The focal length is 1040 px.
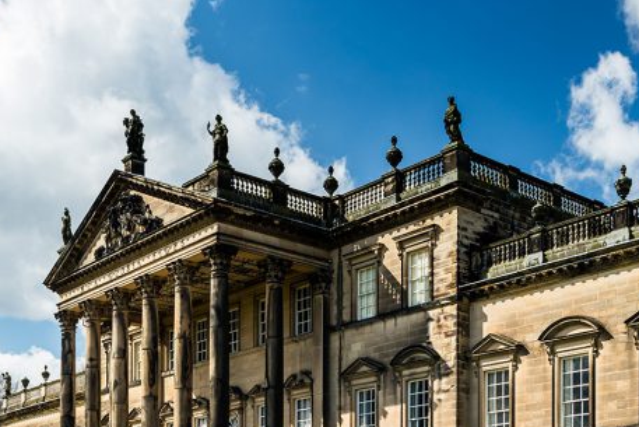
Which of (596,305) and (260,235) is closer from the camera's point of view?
(596,305)

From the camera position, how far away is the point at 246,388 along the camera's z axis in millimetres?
45246

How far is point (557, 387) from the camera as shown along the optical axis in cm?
3385

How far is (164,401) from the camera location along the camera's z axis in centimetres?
4963

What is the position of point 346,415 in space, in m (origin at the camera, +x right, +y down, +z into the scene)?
(1.03, 7.86, 40.39)

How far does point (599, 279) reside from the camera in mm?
33144

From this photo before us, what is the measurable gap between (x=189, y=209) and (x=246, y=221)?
267 centimetres

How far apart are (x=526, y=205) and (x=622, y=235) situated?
7158 millimetres

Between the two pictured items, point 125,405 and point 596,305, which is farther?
point 125,405

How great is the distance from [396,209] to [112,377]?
50.6 ft

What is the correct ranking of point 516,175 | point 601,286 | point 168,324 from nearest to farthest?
point 601,286, point 516,175, point 168,324

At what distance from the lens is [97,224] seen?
158 feet

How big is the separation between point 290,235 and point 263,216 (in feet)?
5.33

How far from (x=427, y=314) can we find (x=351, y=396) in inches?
195

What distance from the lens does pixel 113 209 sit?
152 feet

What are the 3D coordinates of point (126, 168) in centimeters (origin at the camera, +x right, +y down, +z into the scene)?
(-854, -195, 4645)

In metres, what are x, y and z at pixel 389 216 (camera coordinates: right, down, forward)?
(2.65, 0.12, 39.70)

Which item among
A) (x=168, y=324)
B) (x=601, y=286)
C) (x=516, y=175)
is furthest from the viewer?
(x=168, y=324)

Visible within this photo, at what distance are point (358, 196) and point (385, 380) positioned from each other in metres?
7.70

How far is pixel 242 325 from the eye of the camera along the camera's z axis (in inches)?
1827

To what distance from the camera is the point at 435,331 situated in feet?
123

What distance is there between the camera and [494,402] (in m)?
35.8
